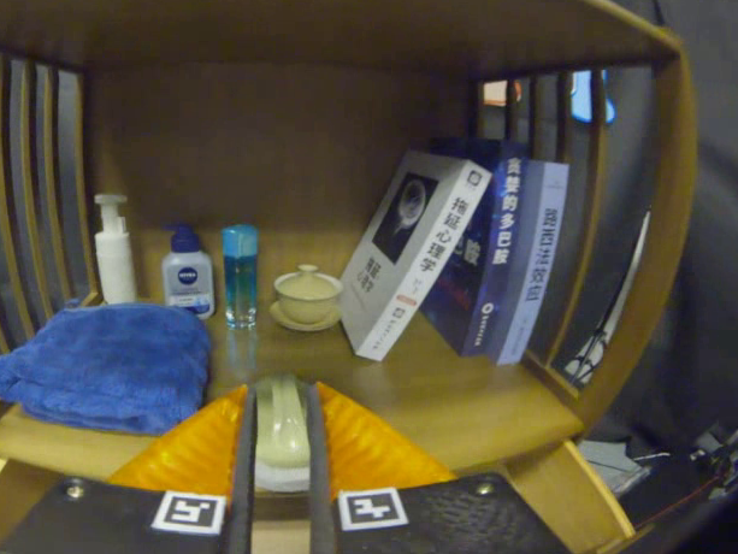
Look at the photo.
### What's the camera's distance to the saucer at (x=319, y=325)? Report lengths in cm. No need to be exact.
I'd estimate 45 cm.

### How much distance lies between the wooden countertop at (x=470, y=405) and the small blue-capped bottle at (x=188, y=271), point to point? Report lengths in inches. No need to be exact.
14 in or so.

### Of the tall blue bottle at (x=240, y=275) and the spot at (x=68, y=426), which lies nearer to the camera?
The spot at (x=68, y=426), by the look of it.

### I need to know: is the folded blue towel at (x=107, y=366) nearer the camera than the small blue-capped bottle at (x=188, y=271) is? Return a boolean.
true

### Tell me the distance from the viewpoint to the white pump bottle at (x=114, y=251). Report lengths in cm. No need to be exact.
Roughly 39 cm from the viewpoint.

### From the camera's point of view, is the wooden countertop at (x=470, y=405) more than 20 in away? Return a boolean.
false

